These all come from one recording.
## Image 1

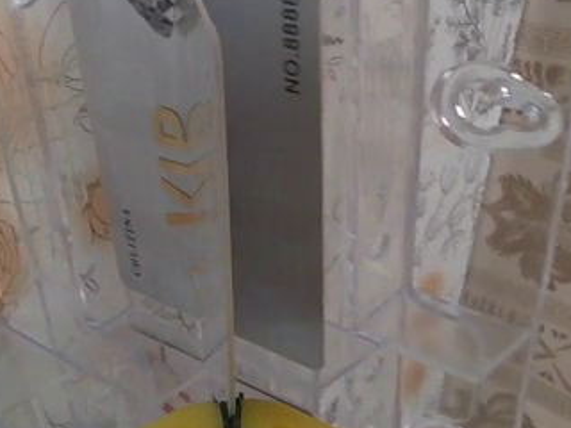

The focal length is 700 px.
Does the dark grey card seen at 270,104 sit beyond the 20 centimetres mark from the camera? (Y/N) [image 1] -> N
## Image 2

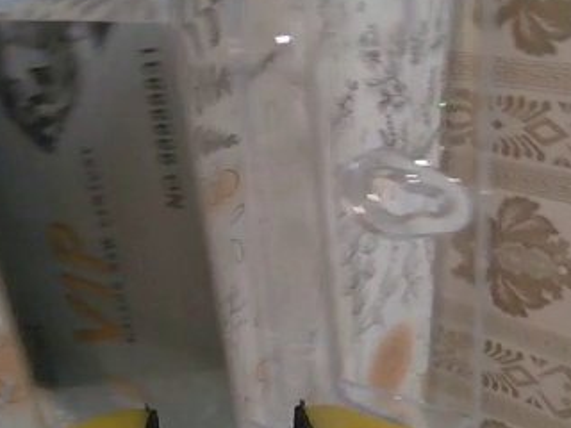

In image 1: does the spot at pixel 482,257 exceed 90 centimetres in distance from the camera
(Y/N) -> N
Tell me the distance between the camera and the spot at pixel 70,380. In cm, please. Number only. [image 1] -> 19.4
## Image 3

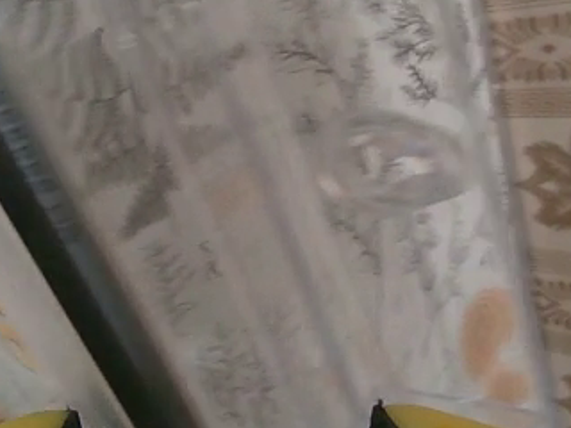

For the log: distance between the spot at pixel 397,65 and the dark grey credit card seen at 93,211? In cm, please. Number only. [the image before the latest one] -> 19.8
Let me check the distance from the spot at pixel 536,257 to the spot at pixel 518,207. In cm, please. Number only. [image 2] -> 2.8
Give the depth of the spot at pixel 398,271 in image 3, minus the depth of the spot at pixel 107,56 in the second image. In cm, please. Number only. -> 16.8
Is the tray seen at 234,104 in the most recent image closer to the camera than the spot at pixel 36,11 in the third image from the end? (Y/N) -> N
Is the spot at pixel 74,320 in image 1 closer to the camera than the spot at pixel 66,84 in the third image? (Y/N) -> N
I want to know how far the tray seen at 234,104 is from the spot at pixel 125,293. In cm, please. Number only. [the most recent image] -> 6.1
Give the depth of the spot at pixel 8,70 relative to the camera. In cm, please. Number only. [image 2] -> 10.7
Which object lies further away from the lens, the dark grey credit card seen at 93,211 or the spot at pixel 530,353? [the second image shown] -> spot at pixel 530,353
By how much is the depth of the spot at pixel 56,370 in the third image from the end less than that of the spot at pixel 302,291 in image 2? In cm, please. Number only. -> 8.1
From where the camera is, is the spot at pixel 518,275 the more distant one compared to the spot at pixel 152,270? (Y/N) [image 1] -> Y
